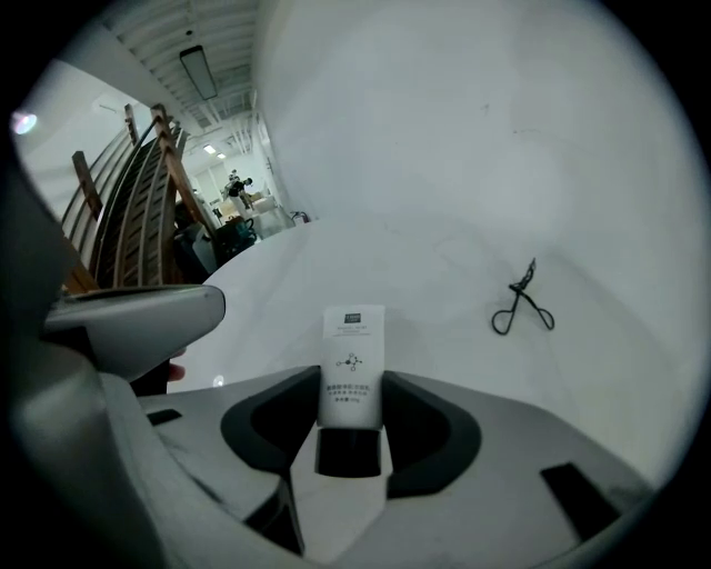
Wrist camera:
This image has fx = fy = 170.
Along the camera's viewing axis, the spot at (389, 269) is 213 mm out.
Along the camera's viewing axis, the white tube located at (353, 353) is 108 mm out.
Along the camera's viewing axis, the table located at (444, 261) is 207 mm out.
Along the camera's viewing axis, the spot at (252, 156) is 2512 mm out.
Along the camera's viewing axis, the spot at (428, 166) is 325 mm out.
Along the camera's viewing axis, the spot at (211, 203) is 2535 mm out.
